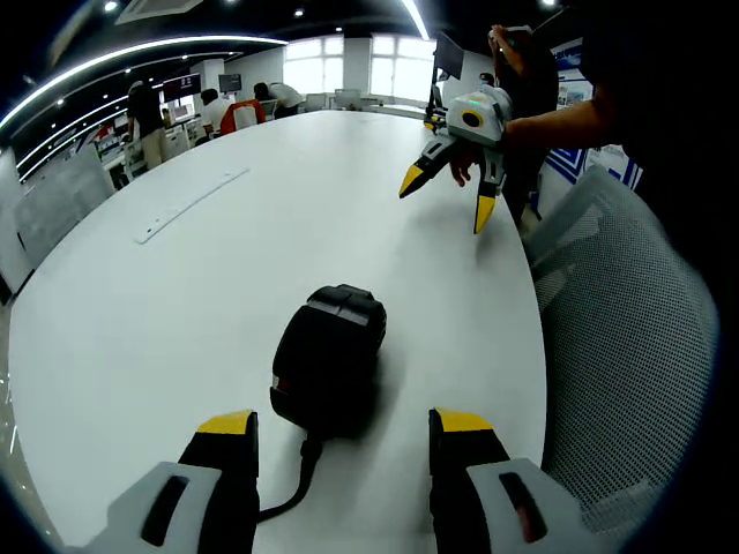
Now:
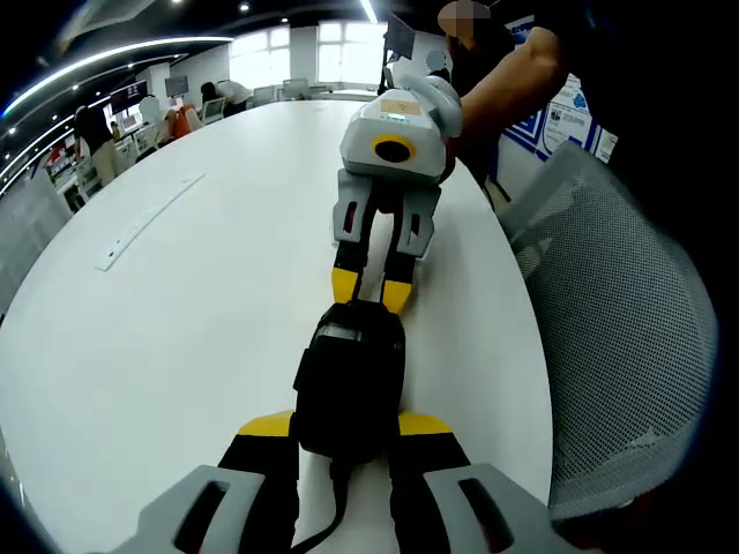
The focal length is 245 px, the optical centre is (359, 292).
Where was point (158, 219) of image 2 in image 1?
[201, 203]
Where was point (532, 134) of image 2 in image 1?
[574, 164]
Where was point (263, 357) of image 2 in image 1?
[273, 331]
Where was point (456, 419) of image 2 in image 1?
hidden
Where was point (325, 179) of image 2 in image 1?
[361, 185]
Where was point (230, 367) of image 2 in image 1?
[241, 335]
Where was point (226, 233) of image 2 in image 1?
[262, 223]
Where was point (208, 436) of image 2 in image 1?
[206, 392]
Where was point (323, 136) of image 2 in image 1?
[367, 147]
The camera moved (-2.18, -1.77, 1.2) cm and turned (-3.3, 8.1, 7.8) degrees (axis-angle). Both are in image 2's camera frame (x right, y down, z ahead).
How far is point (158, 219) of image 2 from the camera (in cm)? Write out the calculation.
Same point in image 1: (201, 203)
Lens distortion: too large to triangulate
Depth by eye ≈ 30.7 cm
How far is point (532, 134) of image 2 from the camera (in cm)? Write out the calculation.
Same point in image 1: (574, 164)
Lens distortion: too large to triangulate
Depth by eye ≈ 139.9 cm
